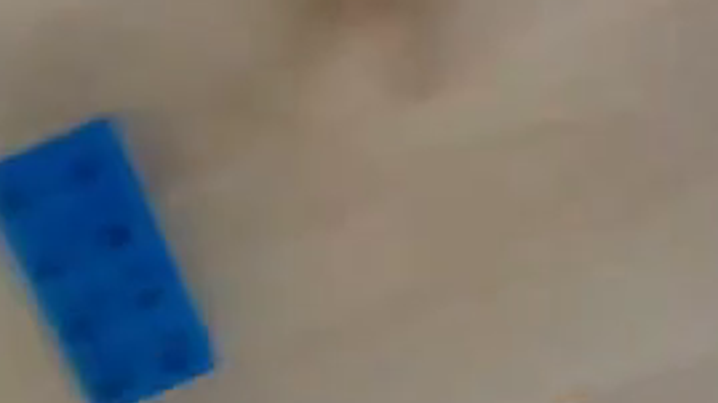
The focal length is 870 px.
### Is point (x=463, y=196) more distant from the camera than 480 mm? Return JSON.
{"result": false}

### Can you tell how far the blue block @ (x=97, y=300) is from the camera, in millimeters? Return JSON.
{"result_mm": 204}

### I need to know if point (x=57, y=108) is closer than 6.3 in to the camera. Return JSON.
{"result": false}

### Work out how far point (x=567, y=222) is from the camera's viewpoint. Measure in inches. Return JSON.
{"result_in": 10.3}

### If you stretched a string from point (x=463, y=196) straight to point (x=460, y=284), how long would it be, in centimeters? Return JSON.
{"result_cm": 2.6}

